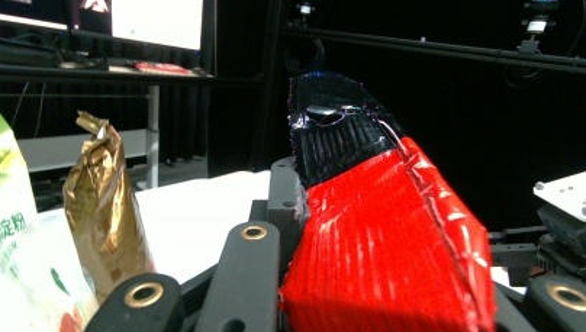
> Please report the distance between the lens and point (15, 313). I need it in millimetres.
Approx. 147 mm
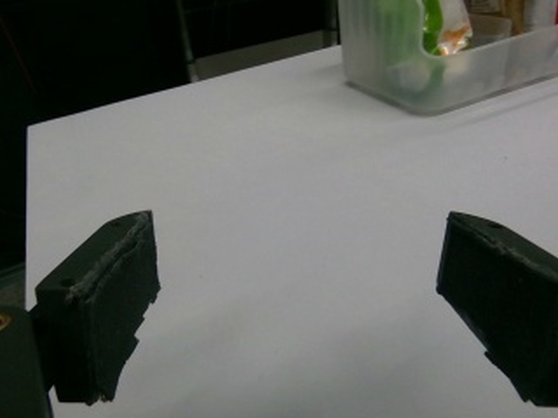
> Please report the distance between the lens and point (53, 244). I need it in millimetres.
Approx. 232 mm
